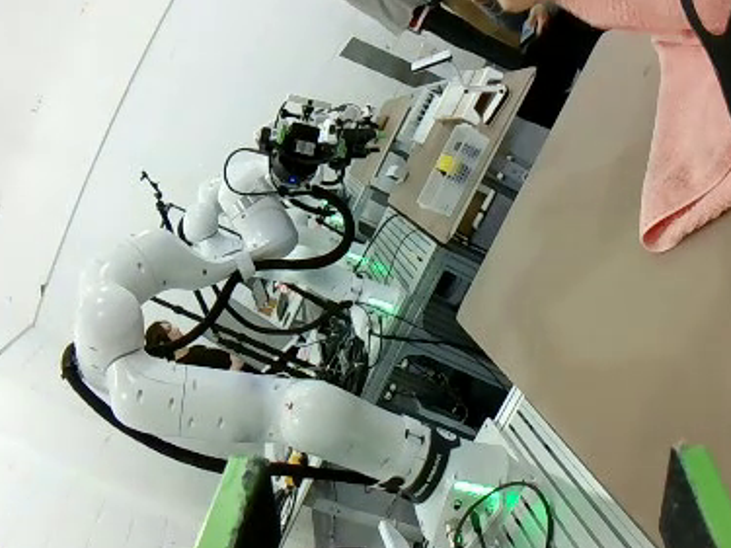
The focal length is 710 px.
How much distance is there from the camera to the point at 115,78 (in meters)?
3.66

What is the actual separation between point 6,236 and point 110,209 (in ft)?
2.24

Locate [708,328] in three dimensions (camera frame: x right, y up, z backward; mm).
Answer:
(324, -52, -612)

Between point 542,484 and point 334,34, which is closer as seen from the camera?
point 542,484

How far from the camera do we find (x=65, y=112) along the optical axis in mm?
3670

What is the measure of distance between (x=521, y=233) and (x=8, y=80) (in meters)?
3.48

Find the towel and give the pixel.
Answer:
(675, 53)

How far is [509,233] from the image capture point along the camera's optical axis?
1200 millimetres

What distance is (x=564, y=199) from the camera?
3.450 feet

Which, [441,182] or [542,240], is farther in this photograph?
[441,182]

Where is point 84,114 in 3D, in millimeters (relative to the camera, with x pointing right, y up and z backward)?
(-1588, 886, -3688)

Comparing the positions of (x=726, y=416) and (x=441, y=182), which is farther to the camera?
(x=441, y=182)

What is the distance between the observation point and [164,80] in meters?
3.69

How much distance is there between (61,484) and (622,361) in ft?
8.90

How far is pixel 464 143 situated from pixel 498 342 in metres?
1.21

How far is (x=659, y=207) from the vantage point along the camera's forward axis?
2.494 ft

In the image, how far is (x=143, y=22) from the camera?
3.59 metres

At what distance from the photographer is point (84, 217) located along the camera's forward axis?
384.3 cm
